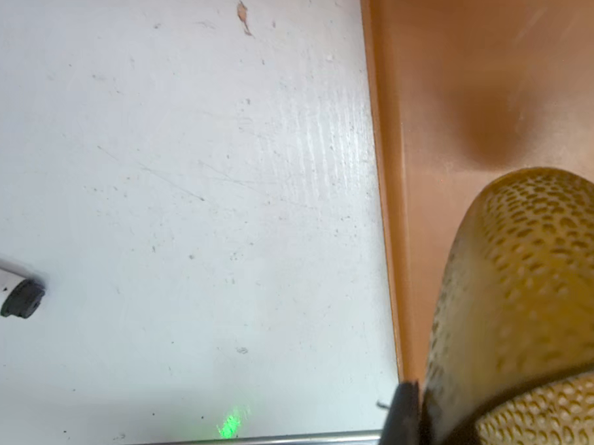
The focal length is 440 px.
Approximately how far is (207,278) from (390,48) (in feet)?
0.45

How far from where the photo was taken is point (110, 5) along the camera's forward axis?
0.555 feet

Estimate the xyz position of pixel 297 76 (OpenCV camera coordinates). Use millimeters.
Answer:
(1, -52, 167)

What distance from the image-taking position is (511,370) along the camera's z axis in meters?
0.07

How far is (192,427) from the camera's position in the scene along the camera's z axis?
0.31 meters

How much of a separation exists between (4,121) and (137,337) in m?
0.12

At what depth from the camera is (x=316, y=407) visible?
281mm

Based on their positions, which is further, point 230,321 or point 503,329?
point 230,321

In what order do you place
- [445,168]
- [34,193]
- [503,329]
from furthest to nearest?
[34,193], [445,168], [503,329]

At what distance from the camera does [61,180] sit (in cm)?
21.8

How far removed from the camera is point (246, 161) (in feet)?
0.64

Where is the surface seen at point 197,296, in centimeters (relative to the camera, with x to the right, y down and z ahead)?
(-4.4, 3.2, 24.5)

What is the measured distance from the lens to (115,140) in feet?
0.66

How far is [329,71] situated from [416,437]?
122mm

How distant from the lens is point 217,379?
0.28m

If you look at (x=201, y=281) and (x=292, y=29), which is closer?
(x=292, y=29)

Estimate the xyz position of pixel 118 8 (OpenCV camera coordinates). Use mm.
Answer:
(-59, -71, 169)

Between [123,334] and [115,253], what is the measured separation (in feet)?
0.17

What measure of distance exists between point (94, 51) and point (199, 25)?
40 mm

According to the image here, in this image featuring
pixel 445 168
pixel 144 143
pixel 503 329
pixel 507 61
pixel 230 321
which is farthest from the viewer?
pixel 230 321

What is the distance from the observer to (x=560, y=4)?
126 mm

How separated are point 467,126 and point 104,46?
136 mm
